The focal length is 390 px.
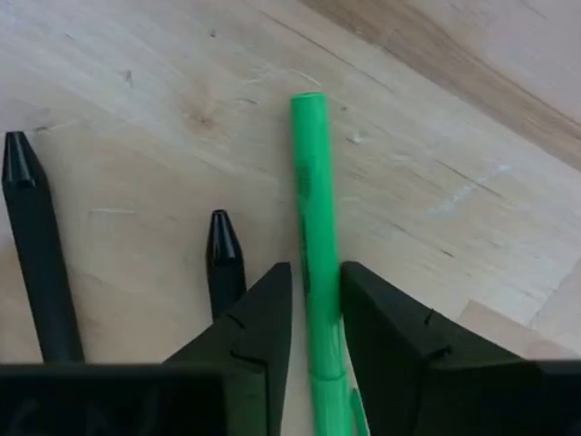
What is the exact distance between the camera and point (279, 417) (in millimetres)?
78

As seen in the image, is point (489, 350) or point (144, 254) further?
point (144, 254)

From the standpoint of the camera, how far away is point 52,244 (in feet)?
0.328

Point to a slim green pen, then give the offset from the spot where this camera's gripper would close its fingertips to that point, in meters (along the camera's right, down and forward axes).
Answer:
[311, 195], offset (-0.003, -0.024, -0.011)

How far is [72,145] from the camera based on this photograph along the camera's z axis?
98 millimetres

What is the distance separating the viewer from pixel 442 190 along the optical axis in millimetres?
104

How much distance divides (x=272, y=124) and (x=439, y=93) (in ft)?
0.136

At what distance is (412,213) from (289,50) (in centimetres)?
5.2

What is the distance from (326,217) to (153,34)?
60mm

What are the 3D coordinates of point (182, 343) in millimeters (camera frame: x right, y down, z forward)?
(-32, 36, 114)

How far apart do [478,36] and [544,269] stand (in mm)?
65

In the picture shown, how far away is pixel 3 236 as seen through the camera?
0.104 m

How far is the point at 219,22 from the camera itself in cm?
9.1

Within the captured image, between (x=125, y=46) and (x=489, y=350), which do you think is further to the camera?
(x=125, y=46)

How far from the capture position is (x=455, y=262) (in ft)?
0.359

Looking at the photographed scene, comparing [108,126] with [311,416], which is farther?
[311,416]

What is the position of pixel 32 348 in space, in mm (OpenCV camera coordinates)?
(-76, 38, 114)

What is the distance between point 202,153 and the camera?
3.91 inches
